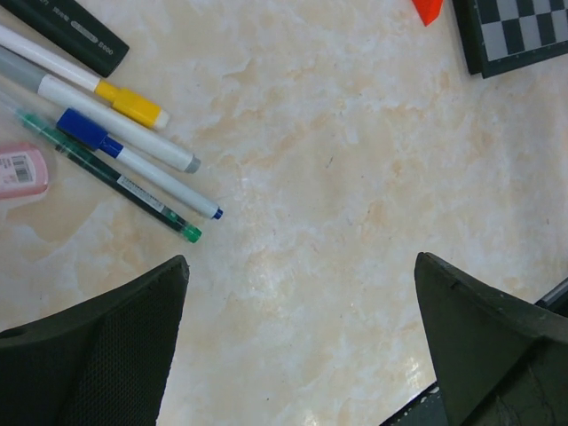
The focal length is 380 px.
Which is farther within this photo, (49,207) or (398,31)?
(398,31)

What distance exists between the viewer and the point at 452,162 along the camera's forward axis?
1.225 feet

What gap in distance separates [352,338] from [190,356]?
0.437 ft

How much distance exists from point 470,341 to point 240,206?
191 mm

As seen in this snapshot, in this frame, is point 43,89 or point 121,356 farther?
point 43,89

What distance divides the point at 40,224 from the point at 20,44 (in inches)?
3.66

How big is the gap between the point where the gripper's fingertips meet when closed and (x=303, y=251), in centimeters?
14.3

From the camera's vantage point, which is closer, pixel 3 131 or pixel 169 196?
pixel 3 131

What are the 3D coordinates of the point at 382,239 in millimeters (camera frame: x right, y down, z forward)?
(86, 23, 329)

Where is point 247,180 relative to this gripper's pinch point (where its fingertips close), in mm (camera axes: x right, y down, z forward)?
(-33, -42, 121)

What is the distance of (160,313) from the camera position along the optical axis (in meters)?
0.121

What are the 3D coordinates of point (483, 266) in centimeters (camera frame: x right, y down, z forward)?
(21.2, 5.7, 39.6)

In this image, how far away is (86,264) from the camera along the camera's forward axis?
223 mm

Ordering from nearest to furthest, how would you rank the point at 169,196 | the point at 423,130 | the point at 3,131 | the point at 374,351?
the point at 3,131, the point at 169,196, the point at 374,351, the point at 423,130

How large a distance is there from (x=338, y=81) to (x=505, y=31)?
0.717ft

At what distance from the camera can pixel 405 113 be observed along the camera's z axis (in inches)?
13.52

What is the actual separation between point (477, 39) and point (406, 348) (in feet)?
0.999

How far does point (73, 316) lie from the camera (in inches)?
3.59

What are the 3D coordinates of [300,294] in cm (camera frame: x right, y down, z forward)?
(1.3, 6.1, 28.9)

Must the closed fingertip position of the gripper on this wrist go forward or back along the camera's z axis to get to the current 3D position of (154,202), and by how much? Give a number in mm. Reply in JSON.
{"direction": "forward", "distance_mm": 83}

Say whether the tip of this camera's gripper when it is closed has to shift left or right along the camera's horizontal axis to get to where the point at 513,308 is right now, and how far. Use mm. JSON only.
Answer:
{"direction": "right", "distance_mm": 47}

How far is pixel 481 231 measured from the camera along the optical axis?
39.6 centimetres

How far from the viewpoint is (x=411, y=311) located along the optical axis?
13.59 inches

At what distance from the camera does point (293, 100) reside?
0.288 meters

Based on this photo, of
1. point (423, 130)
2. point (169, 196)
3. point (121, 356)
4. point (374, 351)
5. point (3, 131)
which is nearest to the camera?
point (121, 356)

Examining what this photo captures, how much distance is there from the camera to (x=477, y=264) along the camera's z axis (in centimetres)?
39.2

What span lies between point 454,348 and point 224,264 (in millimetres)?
179
